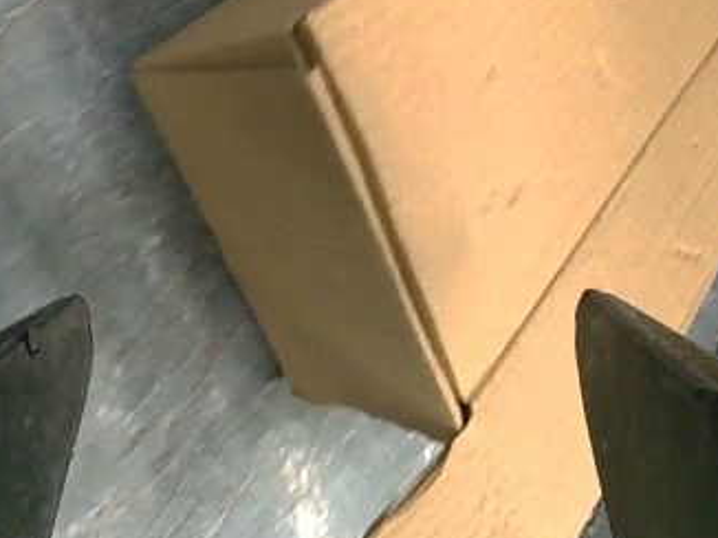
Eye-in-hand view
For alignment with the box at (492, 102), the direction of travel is right.
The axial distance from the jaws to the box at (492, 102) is 48 millimeters.
